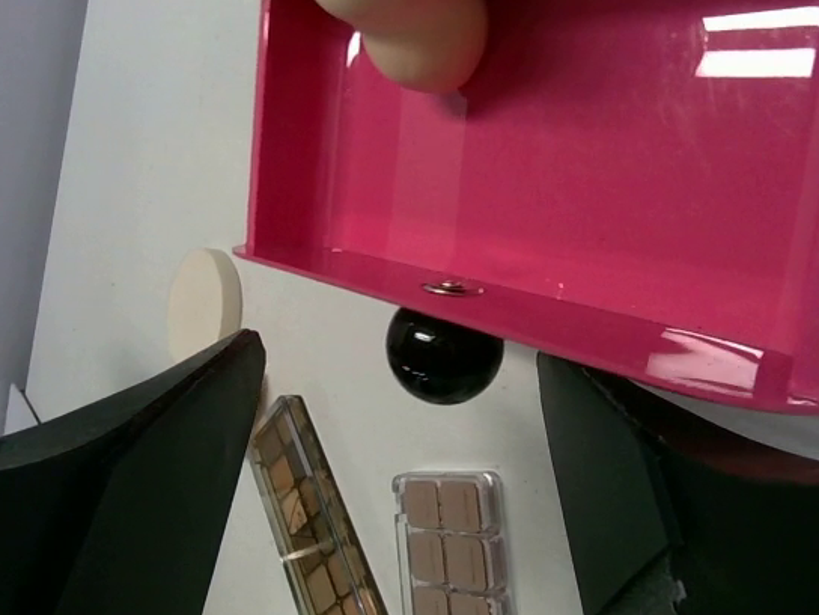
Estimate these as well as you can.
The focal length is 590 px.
### So is the brown palette seen at <325, 566> closer to the fingertips, or the round black knob? Answer in JSON.
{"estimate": "round black knob"}

